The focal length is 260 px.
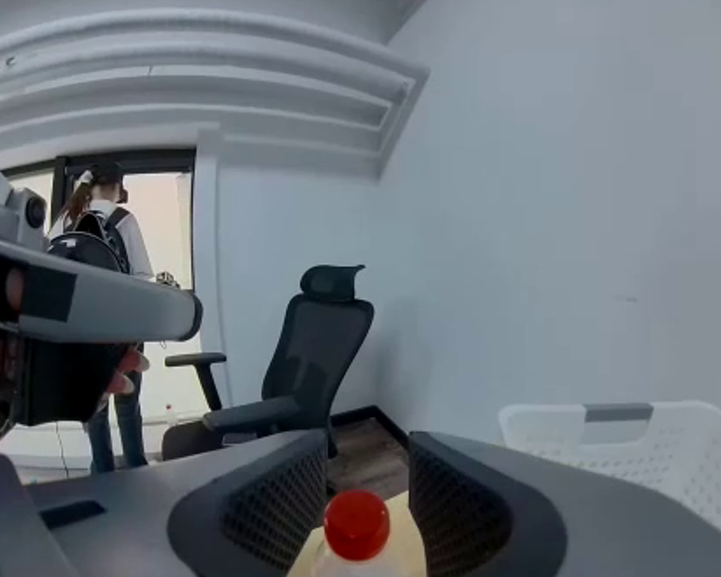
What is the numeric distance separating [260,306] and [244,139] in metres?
0.884

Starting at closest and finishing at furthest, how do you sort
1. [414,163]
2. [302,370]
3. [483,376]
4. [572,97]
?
[572,97], [483,376], [302,370], [414,163]

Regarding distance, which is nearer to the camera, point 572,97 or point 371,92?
point 572,97

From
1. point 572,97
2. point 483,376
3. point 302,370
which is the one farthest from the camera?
point 302,370

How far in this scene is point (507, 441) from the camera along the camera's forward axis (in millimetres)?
179

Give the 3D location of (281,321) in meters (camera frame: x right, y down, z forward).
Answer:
(-0.432, 0.181, 1.415)

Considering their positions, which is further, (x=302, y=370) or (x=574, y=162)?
(x=302, y=370)

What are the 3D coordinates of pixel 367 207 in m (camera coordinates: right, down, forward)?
(0.040, -0.483, 1.553)

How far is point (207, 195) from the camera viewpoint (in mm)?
1190

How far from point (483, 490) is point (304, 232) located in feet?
4.746

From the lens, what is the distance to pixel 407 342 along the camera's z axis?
1.365m

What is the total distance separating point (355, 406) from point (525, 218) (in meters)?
1.475

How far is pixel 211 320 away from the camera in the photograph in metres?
1.260

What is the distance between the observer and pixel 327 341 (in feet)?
3.382

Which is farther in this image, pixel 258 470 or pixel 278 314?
pixel 278 314

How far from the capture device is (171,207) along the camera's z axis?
1.372m

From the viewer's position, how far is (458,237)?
1.014 metres

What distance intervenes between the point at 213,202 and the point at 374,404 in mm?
1569

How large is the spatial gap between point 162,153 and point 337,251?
119.1 cm

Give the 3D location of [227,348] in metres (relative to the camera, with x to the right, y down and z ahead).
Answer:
(-0.710, 0.312, 1.311)

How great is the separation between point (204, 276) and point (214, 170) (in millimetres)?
530

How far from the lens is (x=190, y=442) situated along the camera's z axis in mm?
823

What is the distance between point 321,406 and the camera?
0.906 metres
